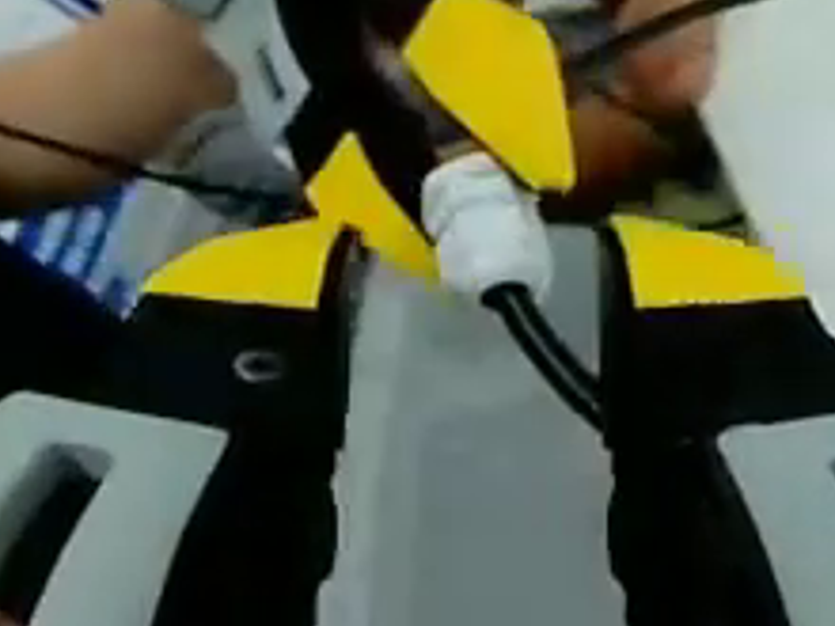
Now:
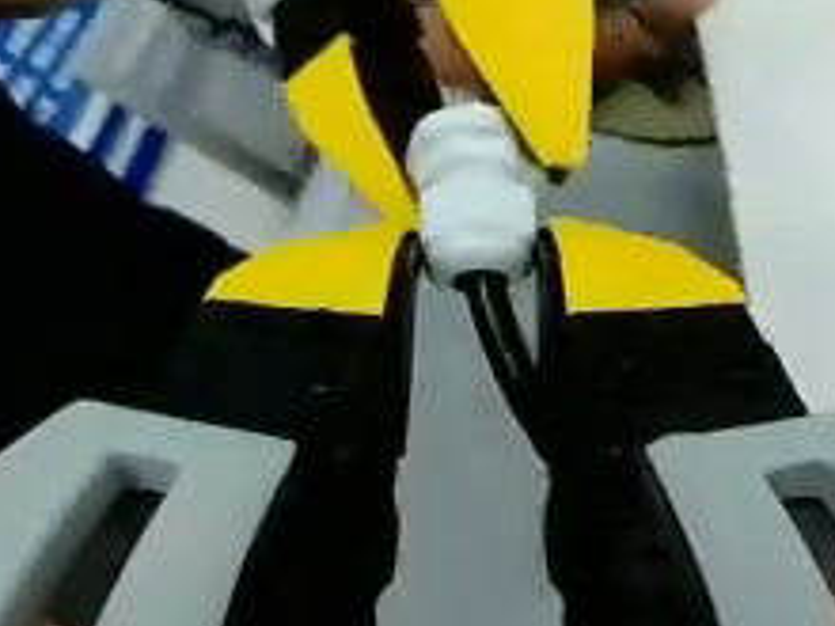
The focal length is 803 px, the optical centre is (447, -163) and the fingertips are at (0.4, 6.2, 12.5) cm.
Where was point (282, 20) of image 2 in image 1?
[295, 139]
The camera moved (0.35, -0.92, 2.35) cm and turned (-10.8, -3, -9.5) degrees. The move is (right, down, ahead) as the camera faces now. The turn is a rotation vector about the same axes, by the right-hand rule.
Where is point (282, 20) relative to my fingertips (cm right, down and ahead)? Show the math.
Same point in image 1: (295, 139)
Lens distortion: too large to triangulate
Estimated depth ≈ 16.9 cm
Right of the camera ≈ -3.6 cm
Down from the camera ≈ 4.0 cm
Offset = (right, down, depth) - fingertips = (-3.6, 4.0, 16.9) - (0.4, 6.2, 12.5) = (-4.0, -2.2, 4.4) cm
If I closed now, would that point be between the fingertips? no
